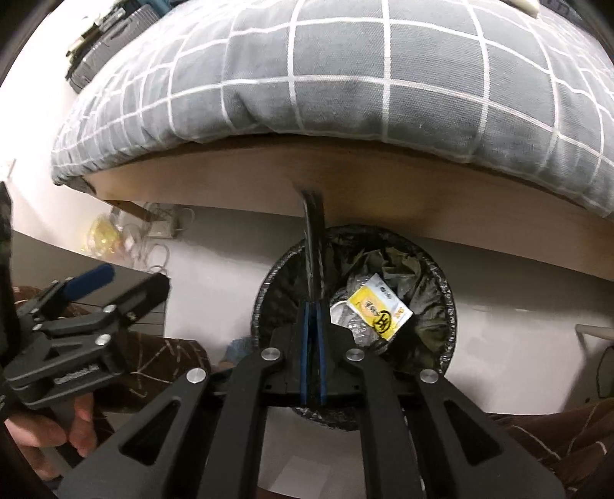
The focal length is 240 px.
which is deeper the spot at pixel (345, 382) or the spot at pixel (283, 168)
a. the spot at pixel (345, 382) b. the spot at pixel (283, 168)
b.
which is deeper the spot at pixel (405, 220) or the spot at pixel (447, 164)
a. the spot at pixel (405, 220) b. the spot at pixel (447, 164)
a.
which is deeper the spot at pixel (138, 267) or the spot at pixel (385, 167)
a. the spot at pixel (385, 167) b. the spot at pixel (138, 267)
b.
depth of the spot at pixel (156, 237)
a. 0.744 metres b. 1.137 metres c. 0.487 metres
a.
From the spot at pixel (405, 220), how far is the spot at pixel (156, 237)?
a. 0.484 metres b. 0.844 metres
b.
